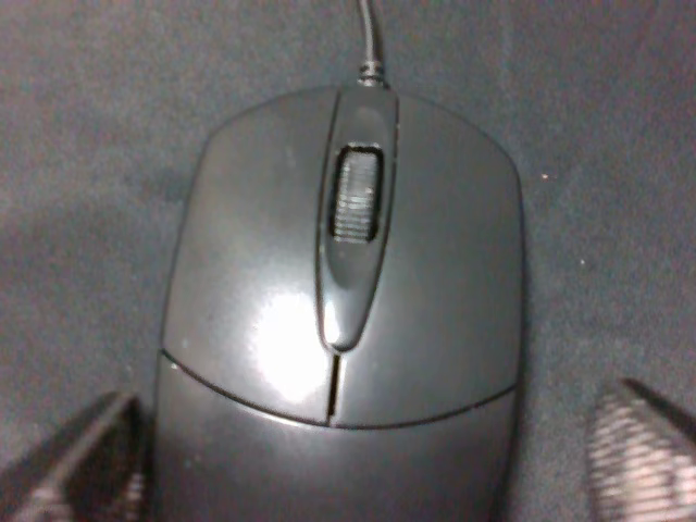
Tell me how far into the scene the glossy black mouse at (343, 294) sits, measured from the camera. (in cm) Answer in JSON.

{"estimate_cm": 10.3}

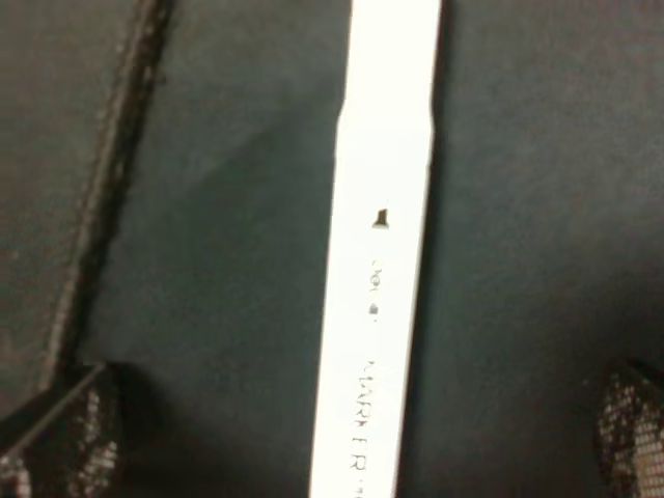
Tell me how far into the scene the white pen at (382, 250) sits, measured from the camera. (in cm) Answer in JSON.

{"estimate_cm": 10.8}

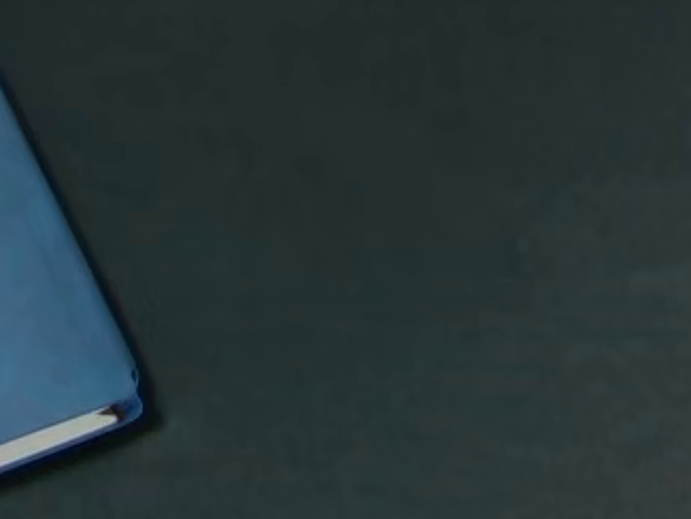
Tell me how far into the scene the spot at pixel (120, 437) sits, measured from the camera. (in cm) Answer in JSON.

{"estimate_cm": 43.5}

